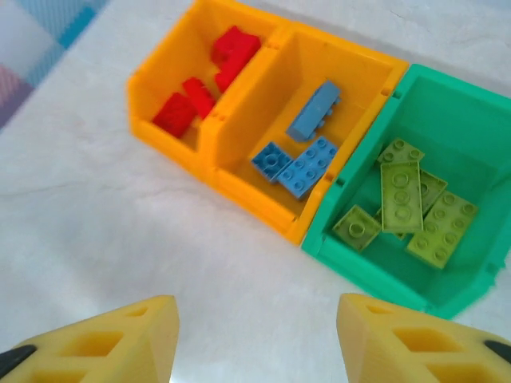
Q: So how far away from us is the green bin at (363, 270) in this picture? Use mm.
A: 252
Q: How far should the hand move laterally to line up with the green bin at (363, 270)? Use mm.
A: 88 to the right
